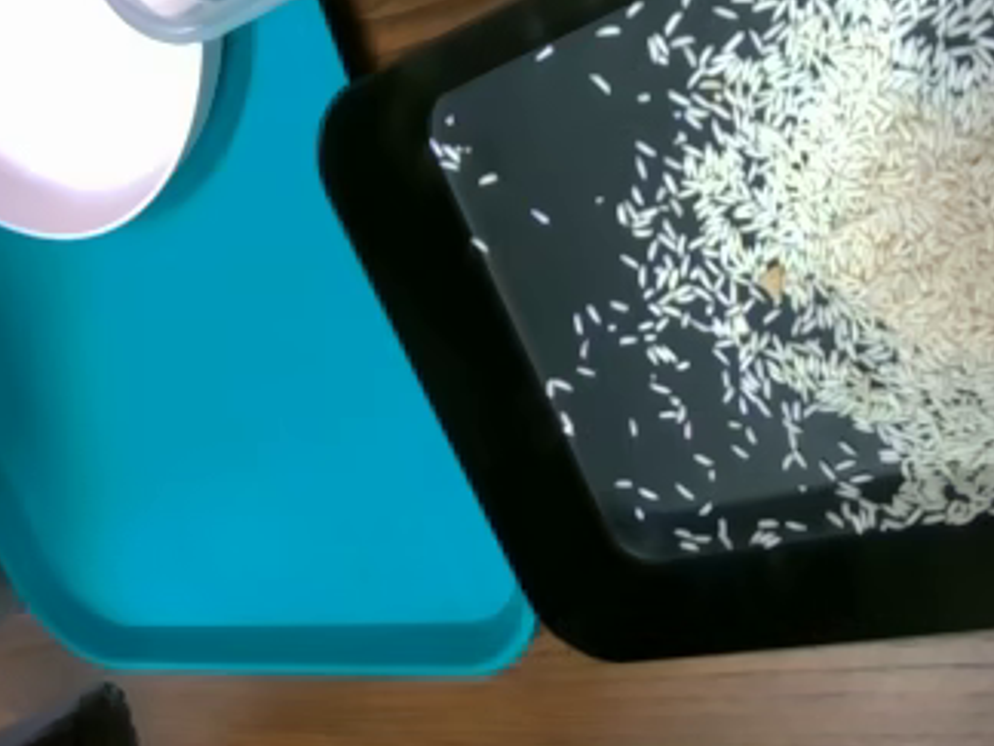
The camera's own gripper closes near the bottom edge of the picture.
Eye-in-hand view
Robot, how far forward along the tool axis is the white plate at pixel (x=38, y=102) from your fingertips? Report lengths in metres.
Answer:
0.287
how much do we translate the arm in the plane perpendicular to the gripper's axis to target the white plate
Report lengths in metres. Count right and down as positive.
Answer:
-0.206, -0.014
